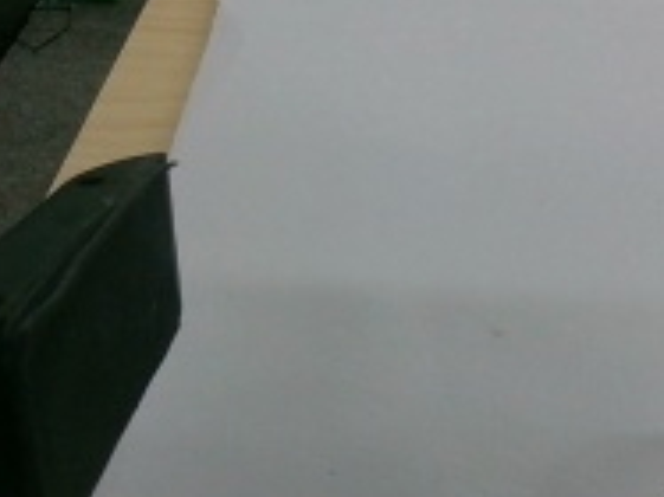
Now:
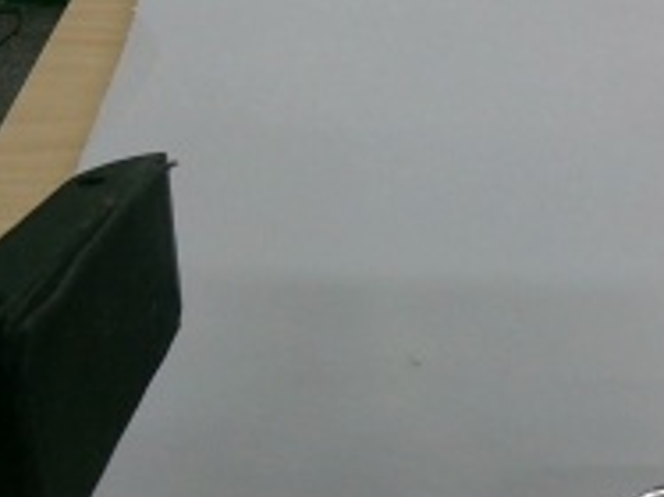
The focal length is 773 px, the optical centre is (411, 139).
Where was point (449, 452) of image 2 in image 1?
[529, 418]
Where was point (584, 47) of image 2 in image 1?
[648, 48]
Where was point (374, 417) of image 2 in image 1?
[458, 383]
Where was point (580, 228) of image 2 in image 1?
[649, 218]
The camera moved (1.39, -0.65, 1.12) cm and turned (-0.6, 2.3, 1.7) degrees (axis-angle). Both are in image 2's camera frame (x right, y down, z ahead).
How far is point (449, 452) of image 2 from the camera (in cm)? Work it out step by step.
Same point in image 1: (529, 418)
Lens distortion: small
Without the rotation = (529, 418) rotated by (0.6, -2.3, -1.7) degrees = (505, 404)
Parallax in x = 505 - 449 = 56 px
Pixels from centre = 505 - 411 = 94 px
Depth = (focal length * move right - pixels from centre * move ahead) / parallax = (773 * 1.39 - 94 * 1.12) / 56 = (1074.47 - 105.28) / 56 = 969.19 / 56 = 17.3 cm
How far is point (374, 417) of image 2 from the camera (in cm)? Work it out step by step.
Same point in image 1: (458, 383)
Lens distortion: small
Without the rotation = (458, 383) rotated by (0.6, -2.3, -1.7) degrees = (434, 373)
Parallax in x = 434 - 374 = 60 px
Pixels from centre = 434 - 411 = 23 px
Depth = (focal length * move right - pixels from centre * move ahead) / parallax = (773 * 1.39 - 23 * 1.12) / 60 = (1074.47 - 25.76) / 60 = 1048.71 / 60 = 17.5 cm
